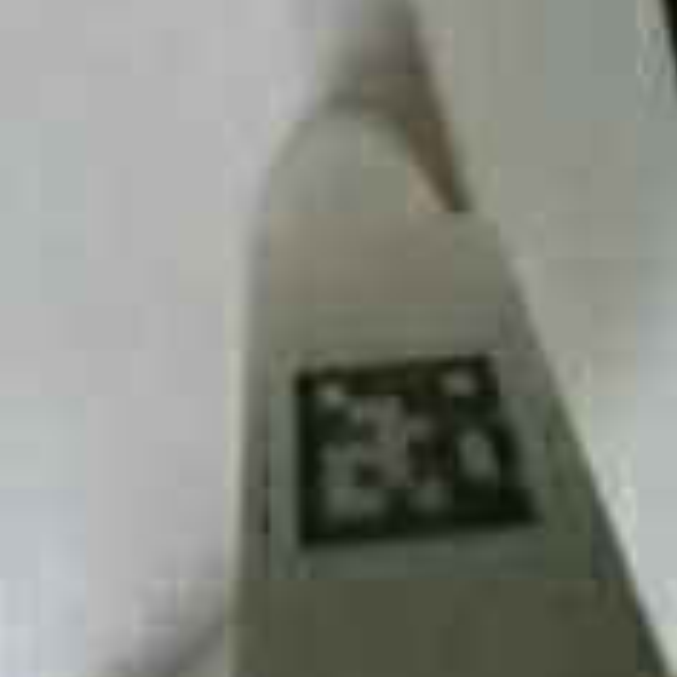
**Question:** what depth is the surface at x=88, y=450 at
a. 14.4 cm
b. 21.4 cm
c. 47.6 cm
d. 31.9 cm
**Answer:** a. 14.4 cm

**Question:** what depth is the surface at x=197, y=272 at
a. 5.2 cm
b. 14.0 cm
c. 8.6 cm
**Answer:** b. 14.0 cm

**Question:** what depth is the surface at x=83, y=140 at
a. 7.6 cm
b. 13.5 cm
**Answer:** b. 13.5 cm

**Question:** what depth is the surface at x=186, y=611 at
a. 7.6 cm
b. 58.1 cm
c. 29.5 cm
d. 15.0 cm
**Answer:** d. 15.0 cm

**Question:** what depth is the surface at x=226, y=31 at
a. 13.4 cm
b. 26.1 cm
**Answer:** a. 13.4 cm

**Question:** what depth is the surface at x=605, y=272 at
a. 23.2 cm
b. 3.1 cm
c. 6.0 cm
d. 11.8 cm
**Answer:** d. 11.8 cm

